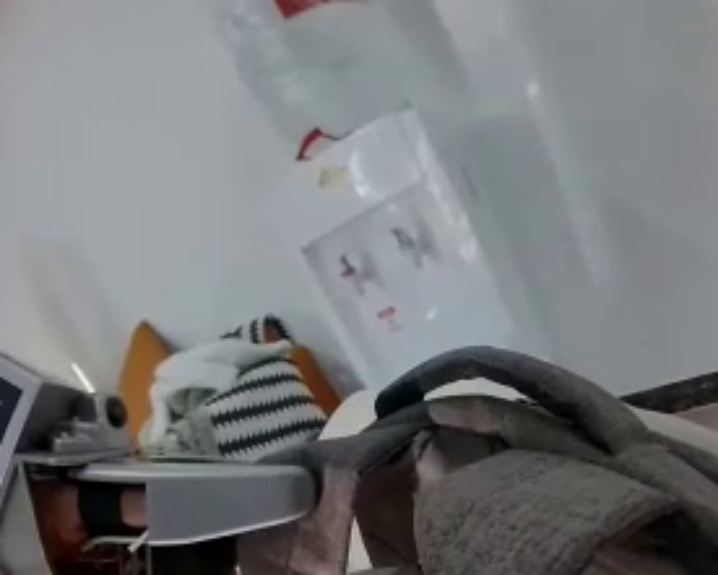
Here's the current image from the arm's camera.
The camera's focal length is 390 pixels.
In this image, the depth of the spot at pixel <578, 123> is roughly 0.68 meters.
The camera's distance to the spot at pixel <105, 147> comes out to 1.20 meters.
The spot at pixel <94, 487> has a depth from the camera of 0.14 meters.
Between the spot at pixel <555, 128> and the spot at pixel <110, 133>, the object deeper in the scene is the spot at pixel <110, 133>.
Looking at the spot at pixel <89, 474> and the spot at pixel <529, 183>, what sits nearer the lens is the spot at pixel <89, 474>.
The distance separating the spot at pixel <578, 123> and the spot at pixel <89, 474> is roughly 0.85 meters.
